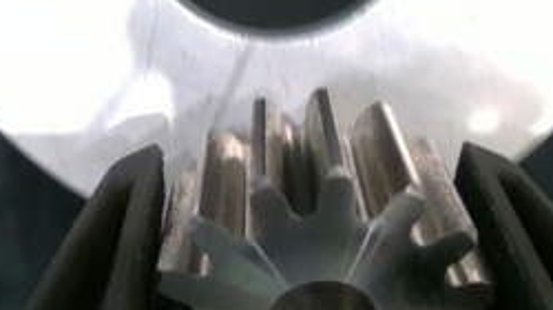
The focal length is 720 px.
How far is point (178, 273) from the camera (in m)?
0.095
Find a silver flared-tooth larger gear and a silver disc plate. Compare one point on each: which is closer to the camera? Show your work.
Silver flared-tooth larger gear: at (324, 269), depth ≈ 9.6 cm
Silver disc plate: at (102, 71), depth ≈ 13.9 cm
Comparison: 9.6 < 13.9
Closer to the camera: silver flared-tooth larger gear
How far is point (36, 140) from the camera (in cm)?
14.5
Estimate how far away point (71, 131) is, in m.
0.144
